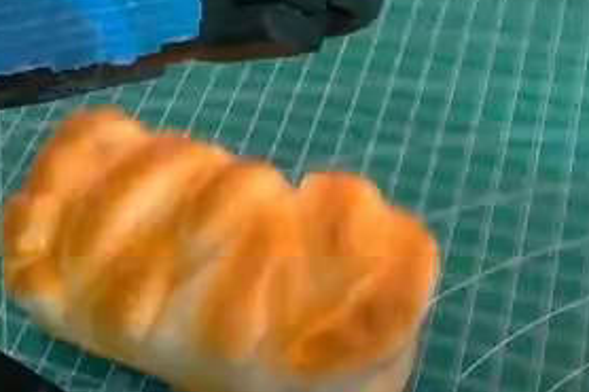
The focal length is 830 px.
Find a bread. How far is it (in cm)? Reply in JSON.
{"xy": [168, 253], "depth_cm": 20.1}
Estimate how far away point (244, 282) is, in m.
0.19
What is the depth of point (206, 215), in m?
0.20
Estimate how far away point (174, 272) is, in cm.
19.9
